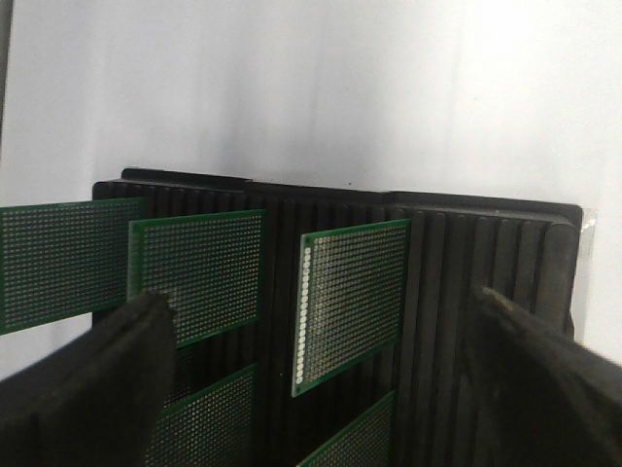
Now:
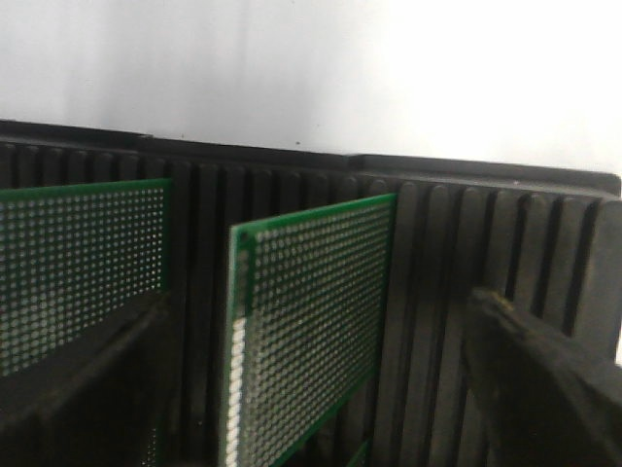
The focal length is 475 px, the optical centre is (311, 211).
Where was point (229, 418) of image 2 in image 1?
[296, 338]
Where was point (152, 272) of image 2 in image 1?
[252, 270]
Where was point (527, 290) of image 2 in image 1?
[500, 286]
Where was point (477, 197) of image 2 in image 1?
[465, 222]
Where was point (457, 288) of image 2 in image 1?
[453, 284]
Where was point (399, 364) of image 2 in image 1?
[415, 336]
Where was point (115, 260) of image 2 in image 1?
[231, 260]
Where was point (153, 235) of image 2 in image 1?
[254, 246]
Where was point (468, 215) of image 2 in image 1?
[459, 234]
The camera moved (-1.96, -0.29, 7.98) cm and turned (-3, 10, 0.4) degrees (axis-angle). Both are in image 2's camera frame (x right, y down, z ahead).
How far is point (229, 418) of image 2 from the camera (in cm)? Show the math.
Match in image 1: (296, 338)
Lens distortion: small
With the camera's turn undone = (296, 338) rotated by (3, -10, -0.4) degrees = (213, 314)
Parallax in y = 314 - 418 = -104 px
Pixels from centre = 314 - 211 = 103 px
Depth = (focal length × move down - pixels from centre × move ahead) / parallax = (475 × (-0.29) - 103 × 7.98) / (-104) = (-137.75 - 821.94) / (-104) = -959.69 / (-104) = 9.2 cm
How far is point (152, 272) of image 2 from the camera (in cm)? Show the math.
Match in image 1: (252, 270)
Lens distortion: small
With the camera's turn undone = (252, 270) rotated by (3, -10, -0.4) degrees = (166, 247)
Parallax in y = 247 - 272 = -25 px
Pixels from centre = 247 - 211 = 36 px
Depth = (focal length × move down - pixels from centre × move ahead) / parallax = (475 × (-0.29) - 36 × 7.98) / (-25) = (-137.75 - 287.28) / (-25) = -425.03 / (-25) = 17.0 cm
